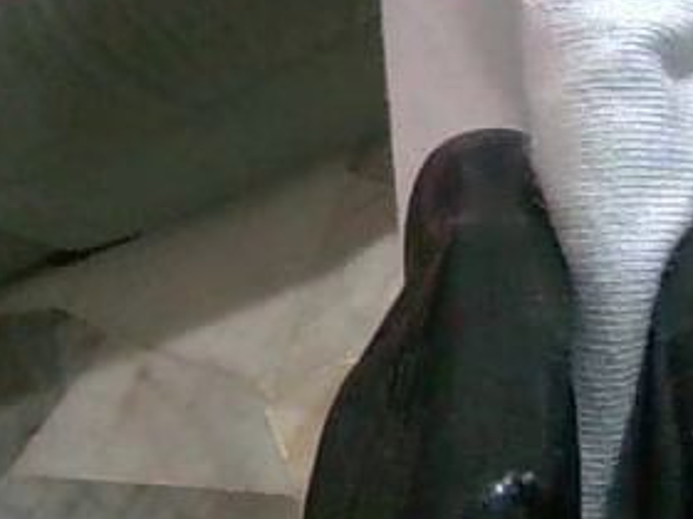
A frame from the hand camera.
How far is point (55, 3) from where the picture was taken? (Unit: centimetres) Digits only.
74.6

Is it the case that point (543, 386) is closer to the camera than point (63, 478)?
Yes.

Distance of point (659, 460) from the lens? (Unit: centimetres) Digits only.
6.4

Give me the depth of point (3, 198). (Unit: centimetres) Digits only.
94.5

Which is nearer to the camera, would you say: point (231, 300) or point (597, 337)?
point (597, 337)

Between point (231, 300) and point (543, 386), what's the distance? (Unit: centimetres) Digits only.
101.2

